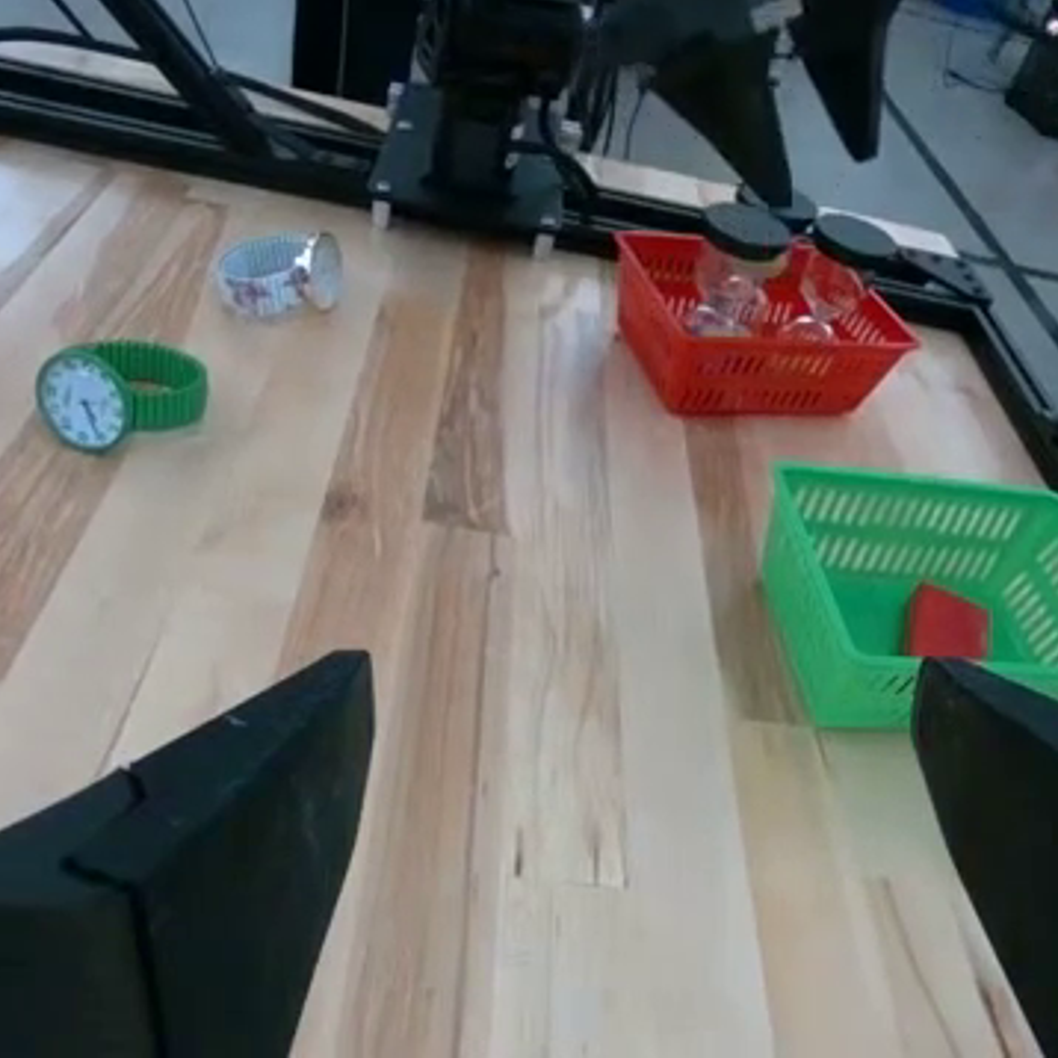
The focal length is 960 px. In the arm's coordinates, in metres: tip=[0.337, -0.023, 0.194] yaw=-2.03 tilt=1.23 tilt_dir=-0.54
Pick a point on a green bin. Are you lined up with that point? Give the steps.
Green bin: at (873, 530)
Where the gripper would land if lowered vertically: below the picture
Offset right in the picture ≈ 0.177 m
Offset up in the picture ≈ 0.269 m
Picture right, in the arm's axes = (cos(yaw), sin(yaw)) = (cos(-2.03), sin(-2.03)) = (-0.443, -0.896)
Picture up, in the arm's axes = (-sin(yaw), cos(yaw)) = (0.896, -0.443)
Move = offset right × picture right + offset up × picture up = 0.177 × (-0.443, -0.896) + 0.269 × (0.896, -0.443) = (0.163, -0.278) m
Target = tip + move = (0.337, -0.023) + (0.163, -0.278) = (0.500, -0.301) m
Length of the move = √(0.163² + (-0.278)²) = 0.322 m
Lined up (within 0.02 m)? 0.322 ≥ 0.02, so no
